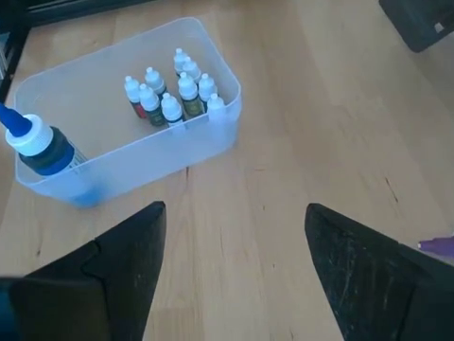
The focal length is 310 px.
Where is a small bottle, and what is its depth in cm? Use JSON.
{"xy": [131, 84], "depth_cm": 29.6}
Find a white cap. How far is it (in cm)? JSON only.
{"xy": [148, 98], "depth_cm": 29.0}
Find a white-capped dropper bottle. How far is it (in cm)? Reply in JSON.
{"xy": [207, 88], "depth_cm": 27.9}
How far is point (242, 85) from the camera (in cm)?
32.8
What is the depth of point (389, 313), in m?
0.063
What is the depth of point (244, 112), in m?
0.309
